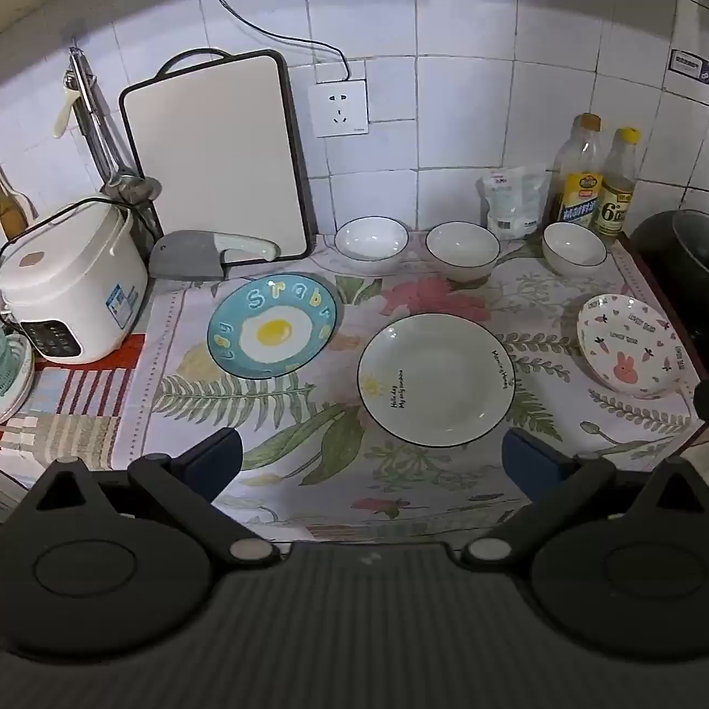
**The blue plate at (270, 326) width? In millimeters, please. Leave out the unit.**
199

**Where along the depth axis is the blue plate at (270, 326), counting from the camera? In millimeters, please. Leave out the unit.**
597

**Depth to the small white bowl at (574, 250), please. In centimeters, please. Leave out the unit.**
63.8

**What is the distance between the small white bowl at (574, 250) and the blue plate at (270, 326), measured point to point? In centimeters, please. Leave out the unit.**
52.3

